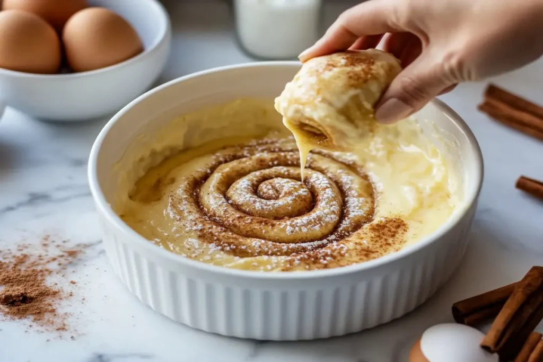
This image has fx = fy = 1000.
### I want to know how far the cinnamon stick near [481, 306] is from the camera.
54 centimeters, roughly.

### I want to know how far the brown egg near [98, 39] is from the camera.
67 centimeters, roughly.

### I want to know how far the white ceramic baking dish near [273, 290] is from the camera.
50 centimeters, roughly.

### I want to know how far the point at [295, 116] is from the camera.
56 centimeters, roughly.

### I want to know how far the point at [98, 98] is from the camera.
68 centimeters, roughly.

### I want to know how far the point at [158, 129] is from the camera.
64 centimeters, roughly.

